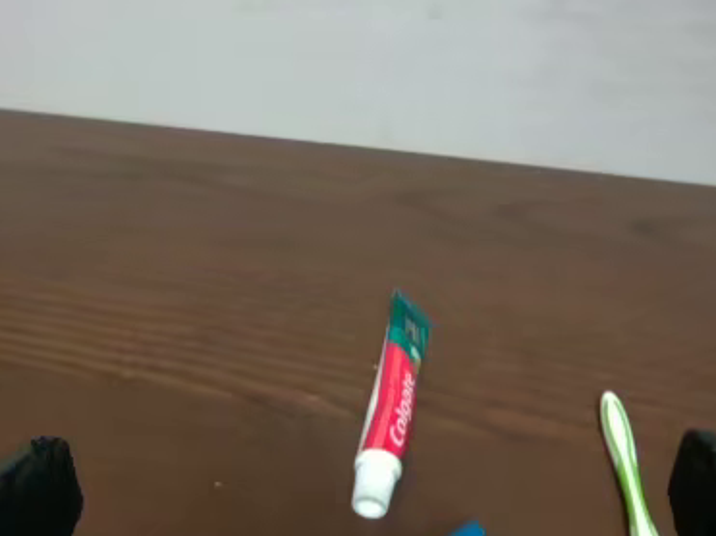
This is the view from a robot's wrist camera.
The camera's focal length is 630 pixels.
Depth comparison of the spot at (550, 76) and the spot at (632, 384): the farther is the spot at (550, 76).
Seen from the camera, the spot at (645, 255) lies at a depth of 0.48 metres.
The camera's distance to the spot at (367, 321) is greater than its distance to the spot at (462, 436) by 0.07 metres.
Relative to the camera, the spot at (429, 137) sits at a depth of 0.60 metres.
